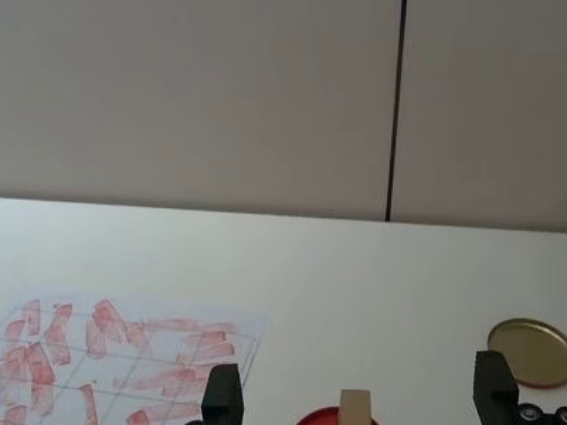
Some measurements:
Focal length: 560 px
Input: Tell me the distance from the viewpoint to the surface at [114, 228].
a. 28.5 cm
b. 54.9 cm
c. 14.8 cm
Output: b. 54.9 cm
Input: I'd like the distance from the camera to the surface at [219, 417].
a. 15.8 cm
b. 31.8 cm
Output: a. 15.8 cm
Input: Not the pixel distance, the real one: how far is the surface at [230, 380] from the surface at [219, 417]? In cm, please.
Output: 1.2 cm
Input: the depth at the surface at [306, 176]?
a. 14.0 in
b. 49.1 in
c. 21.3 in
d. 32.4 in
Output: c. 21.3 in
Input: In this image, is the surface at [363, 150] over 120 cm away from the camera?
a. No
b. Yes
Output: a. No
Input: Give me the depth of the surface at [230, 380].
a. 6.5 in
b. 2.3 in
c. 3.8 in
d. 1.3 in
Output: a. 6.5 in
